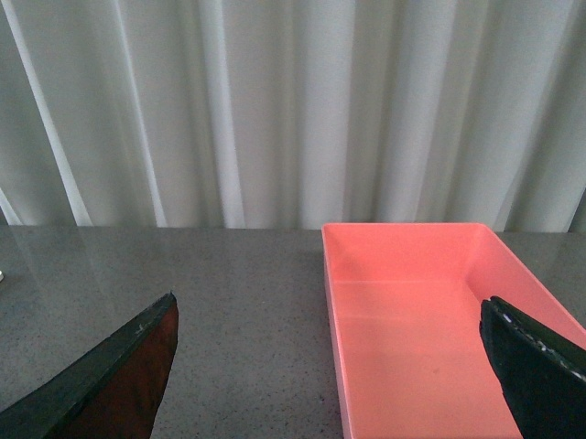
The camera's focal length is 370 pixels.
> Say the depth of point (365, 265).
roughly 55.9cm
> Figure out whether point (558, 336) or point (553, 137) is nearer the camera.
point (558, 336)
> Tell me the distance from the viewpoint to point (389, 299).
roughly 53.0cm
